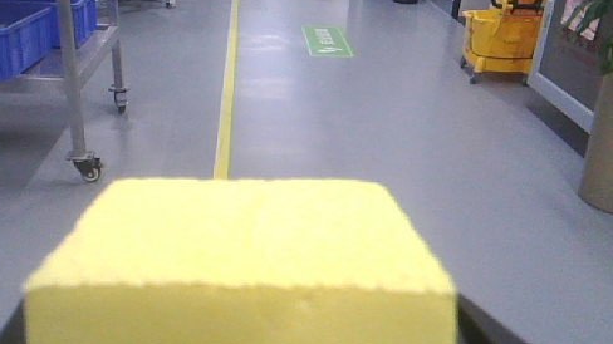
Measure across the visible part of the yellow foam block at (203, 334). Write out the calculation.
Real size ≈ 5.3 cm
Opposite edges: (28, 334), (454, 334)
Size in the image = 454 - 28 = 426 px
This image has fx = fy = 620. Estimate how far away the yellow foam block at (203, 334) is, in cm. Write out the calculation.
Depth = focal length * real size / size in the image = 620 * 5.3 / 426 = 7.7 cm
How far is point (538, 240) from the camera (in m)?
1.902
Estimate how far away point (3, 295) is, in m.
1.623
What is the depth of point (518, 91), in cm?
311.7
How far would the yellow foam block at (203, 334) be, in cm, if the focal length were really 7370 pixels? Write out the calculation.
Depth = focal length * real size / size in the image = 7370 * 5.3 / 426 = 91.7 cm
